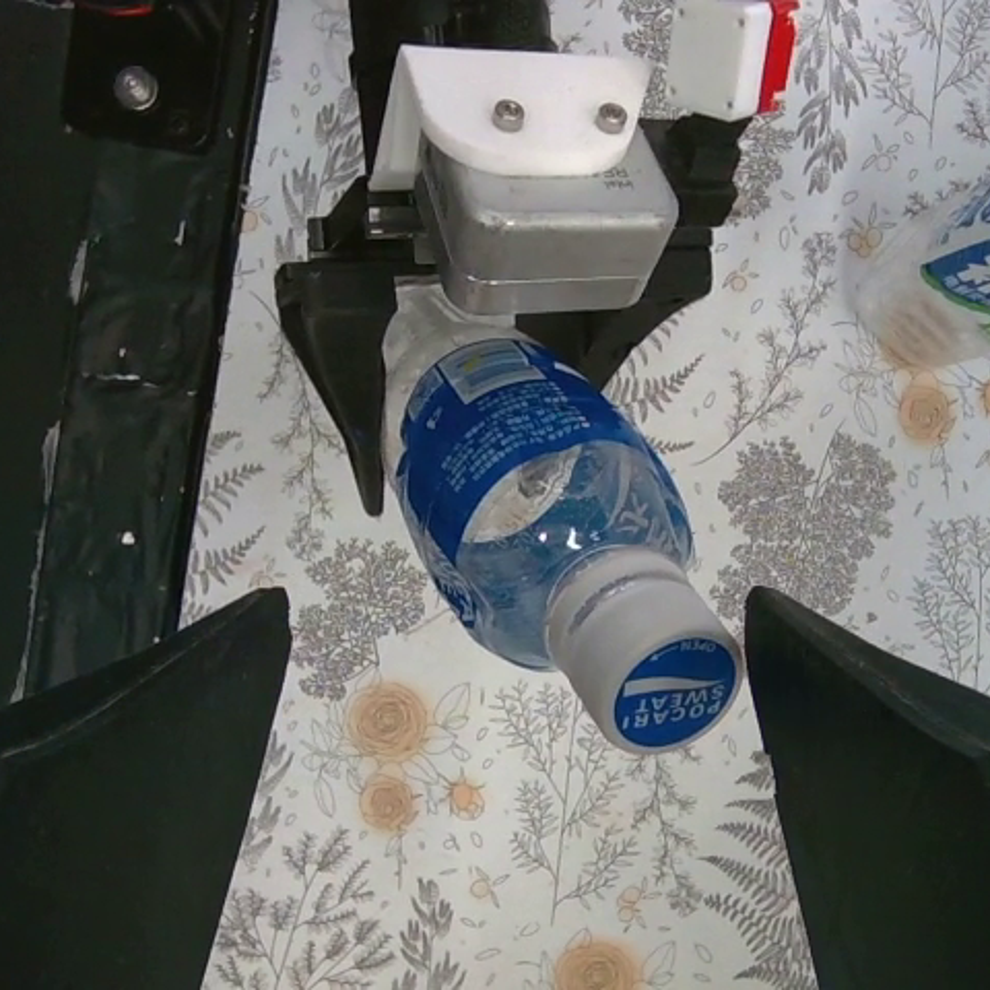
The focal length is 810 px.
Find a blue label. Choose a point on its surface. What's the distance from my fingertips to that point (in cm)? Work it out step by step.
Where the fingertips would meet: pixel (515, 608), depth ≈ 14.9 cm
Blue label: pixel (675, 691), depth ≈ 14.4 cm
Ahead = object depth − fingertip depth = 14.4 − 14.9 = -0.5 cm
Right of the fingertips ≈ 2.9 cm
Down from the fingertips ≈ 1.4 cm
Distance = √(ahead² + right² + down²) = √((-0.5)² + 2.9² + 1.4²) = 3.3 cm
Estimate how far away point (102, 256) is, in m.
0.39
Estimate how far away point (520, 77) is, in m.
0.15
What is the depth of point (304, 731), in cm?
39.9
